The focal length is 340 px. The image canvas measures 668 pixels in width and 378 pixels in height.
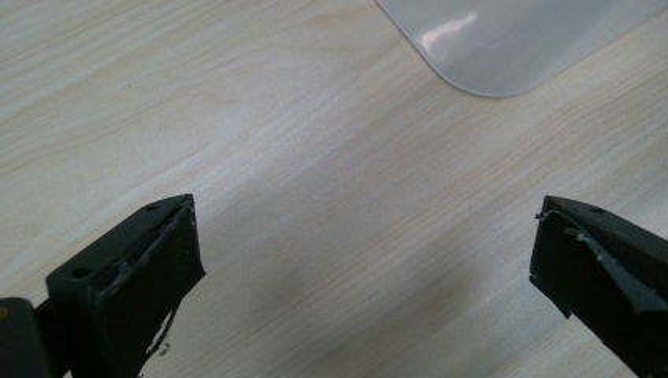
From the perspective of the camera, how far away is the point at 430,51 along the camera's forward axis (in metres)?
0.15

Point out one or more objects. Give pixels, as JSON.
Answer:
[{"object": "clear box", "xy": [504, 48]}]

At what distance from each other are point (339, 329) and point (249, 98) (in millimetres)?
99

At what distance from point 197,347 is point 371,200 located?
0.269ft

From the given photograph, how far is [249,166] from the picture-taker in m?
0.14

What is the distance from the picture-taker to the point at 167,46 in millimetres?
154

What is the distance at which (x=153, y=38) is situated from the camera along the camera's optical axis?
155 millimetres

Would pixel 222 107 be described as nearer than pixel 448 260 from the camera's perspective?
No

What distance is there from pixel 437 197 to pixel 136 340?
0.343 feet

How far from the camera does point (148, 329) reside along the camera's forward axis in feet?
0.23

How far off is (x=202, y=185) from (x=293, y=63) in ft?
0.21

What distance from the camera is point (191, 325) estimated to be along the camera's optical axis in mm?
123

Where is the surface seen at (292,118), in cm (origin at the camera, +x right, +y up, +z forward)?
(-1.7, 2.9, 14.2)

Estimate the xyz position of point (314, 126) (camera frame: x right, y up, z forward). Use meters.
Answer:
(-0.008, 0.026, 0.140)

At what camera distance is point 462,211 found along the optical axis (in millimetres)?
129

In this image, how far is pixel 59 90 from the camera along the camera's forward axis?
15.0cm

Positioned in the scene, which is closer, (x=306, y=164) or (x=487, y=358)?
(x=487, y=358)
